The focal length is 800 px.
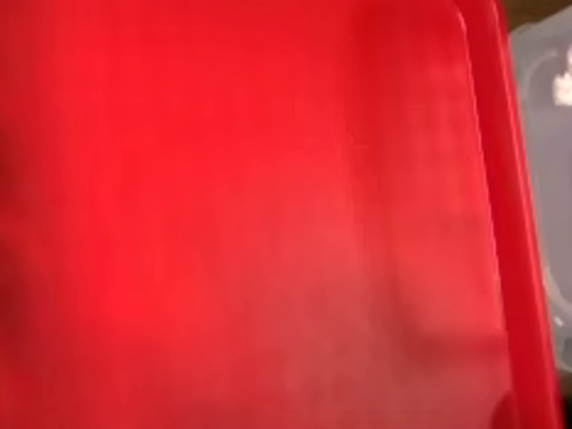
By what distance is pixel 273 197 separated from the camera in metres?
0.38

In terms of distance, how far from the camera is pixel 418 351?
410 millimetres

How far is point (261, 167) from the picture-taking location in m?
0.38

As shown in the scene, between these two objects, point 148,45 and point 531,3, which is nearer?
point 148,45

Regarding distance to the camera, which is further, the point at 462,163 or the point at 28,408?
the point at 462,163

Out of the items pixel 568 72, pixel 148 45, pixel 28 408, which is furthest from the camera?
pixel 568 72

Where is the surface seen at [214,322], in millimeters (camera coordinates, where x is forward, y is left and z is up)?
(360, 33, -48)

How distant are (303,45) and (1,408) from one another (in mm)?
223

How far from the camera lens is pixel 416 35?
0.43 metres

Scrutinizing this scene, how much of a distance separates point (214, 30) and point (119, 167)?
84mm

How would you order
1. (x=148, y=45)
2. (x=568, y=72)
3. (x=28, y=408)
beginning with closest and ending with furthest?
(x=28, y=408) → (x=148, y=45) → (x=568, y=72)

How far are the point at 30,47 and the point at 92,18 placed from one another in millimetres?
32

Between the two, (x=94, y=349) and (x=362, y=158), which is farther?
(x=362, y=158)

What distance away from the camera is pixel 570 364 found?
451mm

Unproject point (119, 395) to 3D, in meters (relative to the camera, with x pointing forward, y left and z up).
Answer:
(0.334, 0.071, -0.077)

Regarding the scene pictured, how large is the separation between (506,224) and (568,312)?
0.06m

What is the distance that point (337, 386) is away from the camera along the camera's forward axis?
1.266 feet

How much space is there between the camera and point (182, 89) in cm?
36.7

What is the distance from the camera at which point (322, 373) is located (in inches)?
15.09

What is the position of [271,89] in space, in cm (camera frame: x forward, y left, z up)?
(39.0, 0.8, 6.0)

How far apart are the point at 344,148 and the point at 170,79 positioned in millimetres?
95

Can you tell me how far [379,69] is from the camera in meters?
0.42

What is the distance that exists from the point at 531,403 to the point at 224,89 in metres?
0.22
